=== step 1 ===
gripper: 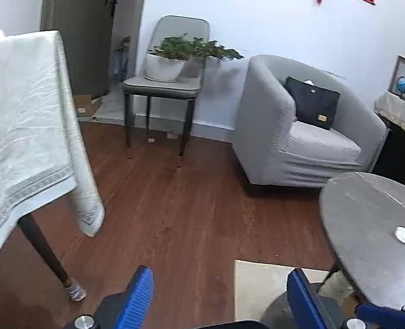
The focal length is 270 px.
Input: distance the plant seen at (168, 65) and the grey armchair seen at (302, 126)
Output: 2.5 ft
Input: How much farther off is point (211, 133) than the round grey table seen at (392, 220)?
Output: 4.9 ft
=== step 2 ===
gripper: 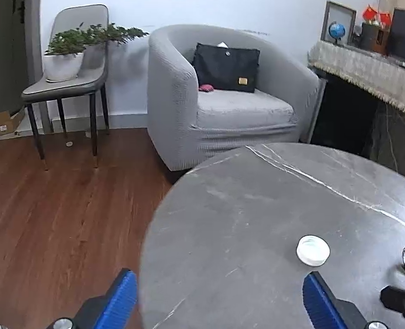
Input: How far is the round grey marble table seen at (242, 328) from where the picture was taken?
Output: 0.5 ft
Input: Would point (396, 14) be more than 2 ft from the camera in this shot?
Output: yes
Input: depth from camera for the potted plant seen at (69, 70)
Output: 3.7 ft
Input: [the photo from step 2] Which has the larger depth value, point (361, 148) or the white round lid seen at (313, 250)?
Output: point (361, 148)
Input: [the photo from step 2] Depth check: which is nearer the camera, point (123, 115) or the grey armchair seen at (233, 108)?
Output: the grey armchair seen at (233, 108)
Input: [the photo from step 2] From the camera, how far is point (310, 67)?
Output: 5.2 ft
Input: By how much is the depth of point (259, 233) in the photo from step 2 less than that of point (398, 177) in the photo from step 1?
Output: 4.2 ft
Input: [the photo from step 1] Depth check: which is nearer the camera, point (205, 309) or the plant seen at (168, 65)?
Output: point (205, 309)
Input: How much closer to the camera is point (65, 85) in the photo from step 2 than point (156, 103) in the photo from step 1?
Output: 2.5 ft
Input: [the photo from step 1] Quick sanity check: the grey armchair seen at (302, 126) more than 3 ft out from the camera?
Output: yes
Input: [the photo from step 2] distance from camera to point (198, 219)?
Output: 0.8 ft
